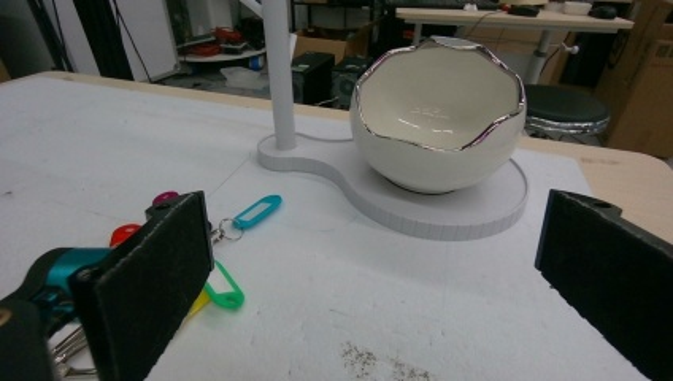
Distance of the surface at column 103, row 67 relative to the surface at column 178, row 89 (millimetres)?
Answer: Around 998mm.
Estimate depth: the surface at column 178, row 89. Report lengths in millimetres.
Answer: Around 554mm.
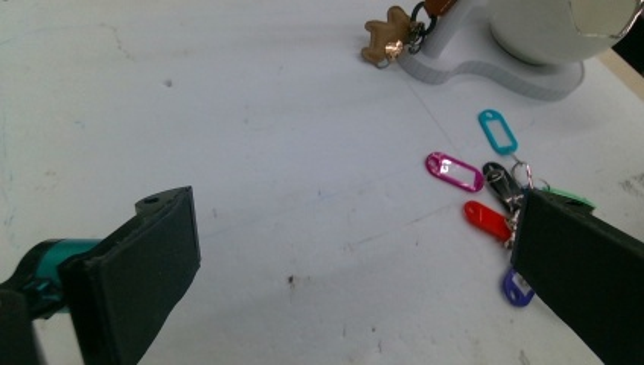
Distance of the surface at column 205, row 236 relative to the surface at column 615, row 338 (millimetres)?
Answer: Around 168mm.
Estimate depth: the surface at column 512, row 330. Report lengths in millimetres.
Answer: Around 201mm.
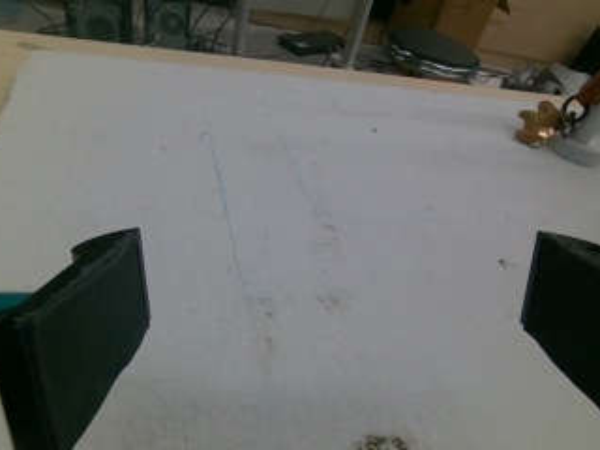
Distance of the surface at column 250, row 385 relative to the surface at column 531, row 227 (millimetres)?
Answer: Around 242mm.
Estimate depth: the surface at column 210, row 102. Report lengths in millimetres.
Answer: Around 328mm.
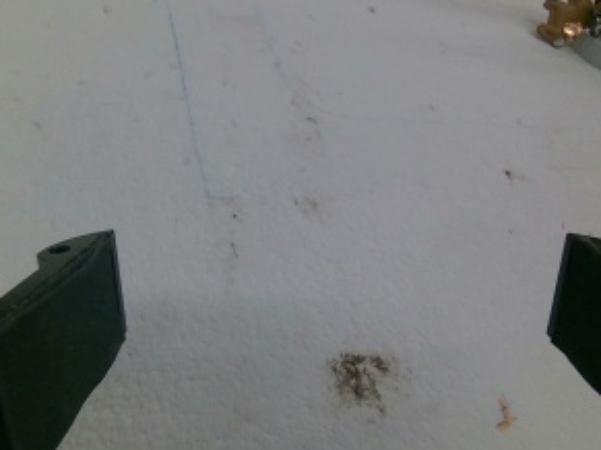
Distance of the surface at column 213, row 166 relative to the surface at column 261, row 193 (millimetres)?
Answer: Around 23mm.
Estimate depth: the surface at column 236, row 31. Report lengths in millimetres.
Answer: Around 253mm.
